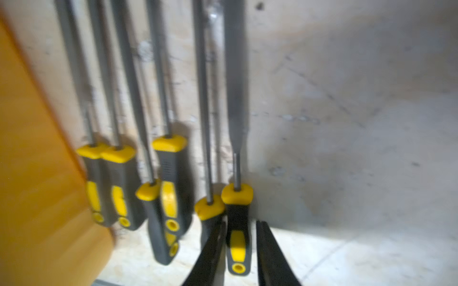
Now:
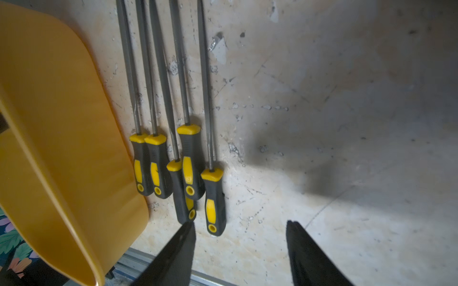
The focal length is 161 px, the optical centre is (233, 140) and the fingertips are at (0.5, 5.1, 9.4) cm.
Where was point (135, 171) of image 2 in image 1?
[89, 195]
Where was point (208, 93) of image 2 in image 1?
[200, 93]
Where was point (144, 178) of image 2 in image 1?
[104, 205]
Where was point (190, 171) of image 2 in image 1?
[172, 201]
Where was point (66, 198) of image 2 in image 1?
out of view
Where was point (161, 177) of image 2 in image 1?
[129, 205]
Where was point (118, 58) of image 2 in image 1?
[51, 29]
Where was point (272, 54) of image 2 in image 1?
[305, 41]
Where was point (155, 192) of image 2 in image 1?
[121, 223]
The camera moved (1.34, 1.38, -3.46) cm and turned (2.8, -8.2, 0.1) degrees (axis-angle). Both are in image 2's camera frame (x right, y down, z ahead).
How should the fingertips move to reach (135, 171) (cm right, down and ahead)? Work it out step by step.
Match in image 1: (89, 195)
Lens distortion: small
Corrected for the turn = (89, 195) rotated by (-2.8, 8.2, -0.1) degrees = (124, 198)
Parallax in y = 198 - 171 = 27 px
Pixels from centre = 198 - 140 = 58 px
Depth = (focal length * move down - pixels from centre * move ahead) / parallax = (161 * 1.38 - 58 * (-3.46)) / 27 = (222.18 - (-200.68)) / 27 = 422.86 / 27 = 15.7 cm
Right of the camera: about -9.6 cm
Down from the camera: about 2.8 cm
From the fingertips = (right, down, depth) - fingertips = (-9.6, 2.8, 15.7) - (0.5, 5.1, 9.4) = (-10.1, -2.3, 6.3) cm
Between the fingers? no
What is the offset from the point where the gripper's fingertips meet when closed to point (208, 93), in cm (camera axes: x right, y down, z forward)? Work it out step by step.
Match in image 1: (200, 93)
Lens distortion: small
Corrected for the turn = (200, 93) rotated by (-2.8, 8.2, -0.1) degrees = (224, 102)
Parallax in x = 224 - 208 = 16 px
Pixels from centre = 224 - 233 = -9 px
Depth = (focal length * move right - pixels from centre * move ahead) / parallax = (161 * 1.34 - (-9) * (-3.46)) / 16 = (215.74 - 31.14) / 16 = 184.6 / 16 = 11.5 cm
Right of the camera: about -1.8 cm
Down from the camera: about -3.2 cm
From the fingertips = (right, down, depth) - fingertips = (-1.8, -3.2, 11.5) - (0.5, 5.1, 9.4) = (-2.3, -8.3, 2.1) cm
Between the fingers? no
